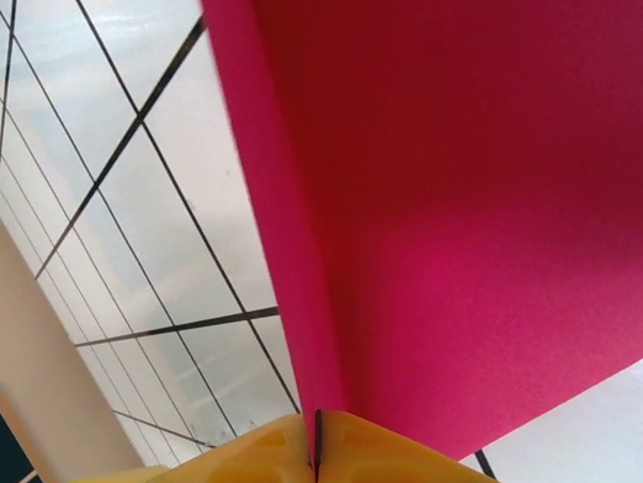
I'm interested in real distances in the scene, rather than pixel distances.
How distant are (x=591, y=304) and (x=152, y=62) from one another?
169 millimetres

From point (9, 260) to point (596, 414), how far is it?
0.708 m

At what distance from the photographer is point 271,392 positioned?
9.45 inches

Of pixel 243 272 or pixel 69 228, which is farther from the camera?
pixel 69 228

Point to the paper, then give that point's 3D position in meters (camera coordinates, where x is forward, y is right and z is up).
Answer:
(441, 292), at (0.124, 0.030, -0.013)

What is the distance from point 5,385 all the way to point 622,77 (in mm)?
730

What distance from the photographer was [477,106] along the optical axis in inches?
3.95

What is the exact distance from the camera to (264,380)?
0.788 ft

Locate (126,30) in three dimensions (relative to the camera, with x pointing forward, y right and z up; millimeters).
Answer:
(189, -76, 82)

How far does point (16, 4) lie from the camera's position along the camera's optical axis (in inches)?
10.14

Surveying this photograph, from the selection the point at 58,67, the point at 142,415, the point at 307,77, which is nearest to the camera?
the point at 307,77

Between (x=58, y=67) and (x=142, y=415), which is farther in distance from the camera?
(x=142, y=415)

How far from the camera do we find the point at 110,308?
40.1 cm

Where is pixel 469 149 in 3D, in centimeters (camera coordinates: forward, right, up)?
(10.5, 3.1, 1.9)

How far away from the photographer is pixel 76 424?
0.637 m

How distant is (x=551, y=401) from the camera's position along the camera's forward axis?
0.380ft

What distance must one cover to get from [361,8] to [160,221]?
6.63 inches

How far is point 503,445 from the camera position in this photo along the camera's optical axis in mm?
140
